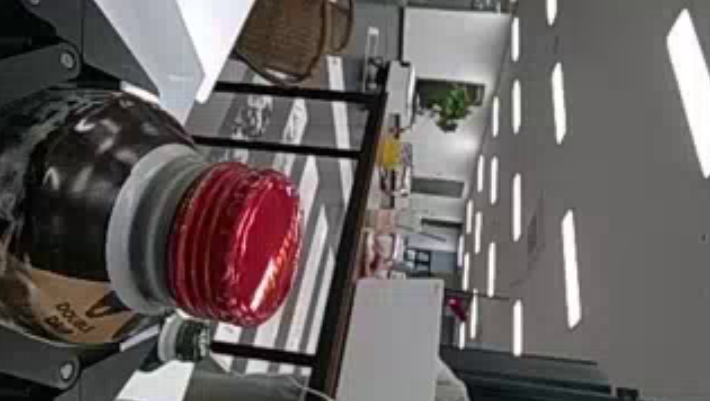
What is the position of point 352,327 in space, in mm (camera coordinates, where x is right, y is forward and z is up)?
(-6, 1295, -341)

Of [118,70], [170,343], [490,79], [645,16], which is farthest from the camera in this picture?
[490,79]

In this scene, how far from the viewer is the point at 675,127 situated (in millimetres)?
3252

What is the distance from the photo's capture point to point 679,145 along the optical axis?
3.15 m

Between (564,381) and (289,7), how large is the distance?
5.267 feet

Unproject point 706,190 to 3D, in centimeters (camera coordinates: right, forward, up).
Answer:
(205.5, 278.5, 5.9)

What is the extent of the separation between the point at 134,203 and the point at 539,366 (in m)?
2.00

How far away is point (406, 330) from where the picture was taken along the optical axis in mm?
1249

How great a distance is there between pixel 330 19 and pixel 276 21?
0.26 m

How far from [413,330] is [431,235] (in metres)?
8.52

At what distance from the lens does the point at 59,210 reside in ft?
0.36

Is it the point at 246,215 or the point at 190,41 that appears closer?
the point at 246,215

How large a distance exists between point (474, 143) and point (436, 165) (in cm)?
85.5

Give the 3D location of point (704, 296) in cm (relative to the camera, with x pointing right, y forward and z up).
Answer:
(196.5, 266.2, -54.0)

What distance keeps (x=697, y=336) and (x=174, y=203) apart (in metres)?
3.32

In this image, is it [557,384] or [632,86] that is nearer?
[557,384]

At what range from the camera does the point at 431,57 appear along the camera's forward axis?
9862 millimetres

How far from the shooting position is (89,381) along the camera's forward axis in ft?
0.41

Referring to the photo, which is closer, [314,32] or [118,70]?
[118,70]

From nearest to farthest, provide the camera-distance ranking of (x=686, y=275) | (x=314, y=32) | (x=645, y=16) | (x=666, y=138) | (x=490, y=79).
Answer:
1. (x=314, y=32)
2. (x=686, y=275)
3. (x=666, y=138)
4. (x=645, y=16)
5. (x=490, y=79)

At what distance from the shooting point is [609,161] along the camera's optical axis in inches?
169.51

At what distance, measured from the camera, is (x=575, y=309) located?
177.30 inches

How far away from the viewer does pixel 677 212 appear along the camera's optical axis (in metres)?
3.07
